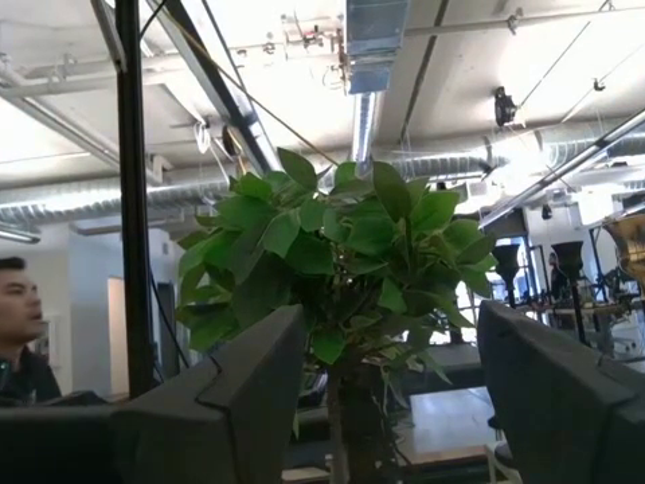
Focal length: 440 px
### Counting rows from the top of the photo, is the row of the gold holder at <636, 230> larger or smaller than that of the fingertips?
The row number is smaller for the gold holder at <636, 230>.

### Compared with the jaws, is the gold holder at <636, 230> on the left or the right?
Right, as far as I can tell.

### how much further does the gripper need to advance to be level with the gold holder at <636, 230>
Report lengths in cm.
The gold holder at <636, 230> is 12.6 centimeters ahead.

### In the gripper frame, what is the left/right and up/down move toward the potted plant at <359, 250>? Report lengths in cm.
Move the gripper 0.7 centimeters to the left and 4.5 centimeters down.

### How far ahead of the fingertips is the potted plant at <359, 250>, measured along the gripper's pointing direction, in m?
Looks like 0.160 meters.

